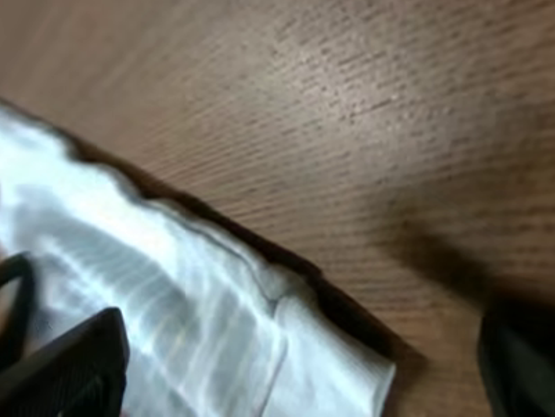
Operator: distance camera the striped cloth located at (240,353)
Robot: 6.1 inches
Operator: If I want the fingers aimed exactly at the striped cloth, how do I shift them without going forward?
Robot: left by 1.0 inches; down by 2.1 inches
